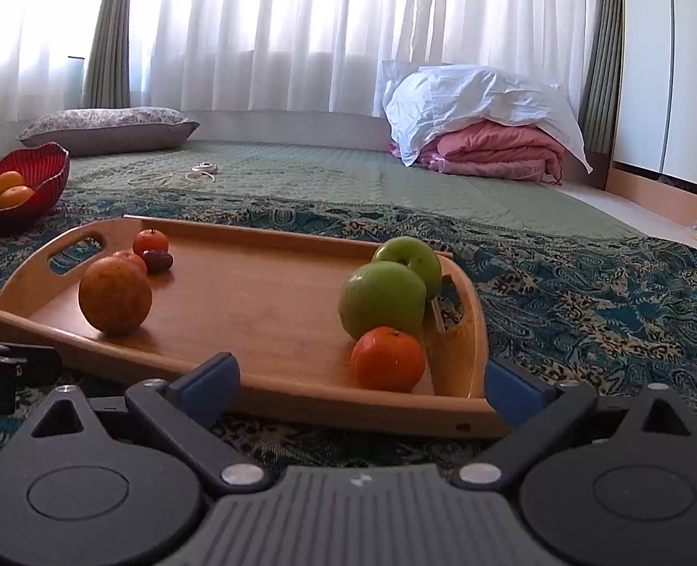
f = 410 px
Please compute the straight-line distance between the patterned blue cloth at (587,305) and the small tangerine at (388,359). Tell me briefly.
approx 265 mm

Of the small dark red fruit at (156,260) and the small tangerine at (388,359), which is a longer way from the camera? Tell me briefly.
That's the small dark red fruit.

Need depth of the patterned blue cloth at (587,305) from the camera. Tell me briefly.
Around 364 mm.

